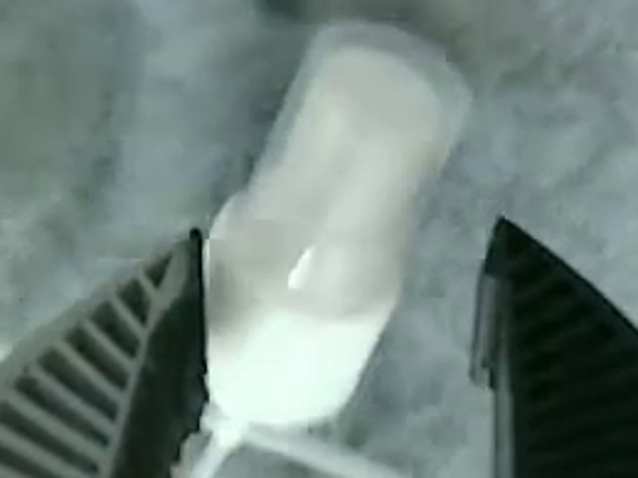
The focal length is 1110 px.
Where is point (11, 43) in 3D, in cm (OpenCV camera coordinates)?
(-3.6, -2.3, 13.0)

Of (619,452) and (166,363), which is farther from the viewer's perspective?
(166,363)

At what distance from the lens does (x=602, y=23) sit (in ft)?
0.433

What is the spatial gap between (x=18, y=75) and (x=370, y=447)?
0.242 feet

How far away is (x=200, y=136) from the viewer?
5.42 inches

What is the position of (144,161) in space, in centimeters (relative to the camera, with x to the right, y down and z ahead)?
(-2.2, -1.0, 13.9)

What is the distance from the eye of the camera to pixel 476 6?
13.0 cm

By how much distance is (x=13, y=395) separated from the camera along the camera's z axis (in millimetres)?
105

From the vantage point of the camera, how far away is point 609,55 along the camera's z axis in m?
0.134

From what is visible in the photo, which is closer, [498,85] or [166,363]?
[166,363]

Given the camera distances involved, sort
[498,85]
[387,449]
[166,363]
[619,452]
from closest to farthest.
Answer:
[619,452] < [166,363] < [498,85] < [387,449]

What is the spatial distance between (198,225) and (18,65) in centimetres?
3.0

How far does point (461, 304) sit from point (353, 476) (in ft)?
0.107

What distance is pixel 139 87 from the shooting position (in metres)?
0.134

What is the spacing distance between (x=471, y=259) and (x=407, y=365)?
1.9cm

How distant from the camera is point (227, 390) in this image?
0.130 metres

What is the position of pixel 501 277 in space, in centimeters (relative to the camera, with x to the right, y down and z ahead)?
(1.9, 0.4, 11.9)

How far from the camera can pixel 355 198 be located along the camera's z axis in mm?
127

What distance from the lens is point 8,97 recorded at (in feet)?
0.438

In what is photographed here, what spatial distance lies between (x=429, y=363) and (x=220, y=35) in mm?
57

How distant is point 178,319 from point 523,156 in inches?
1.99

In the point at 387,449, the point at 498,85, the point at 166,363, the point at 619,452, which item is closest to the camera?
the point at 619,452

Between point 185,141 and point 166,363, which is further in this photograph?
point 185,141
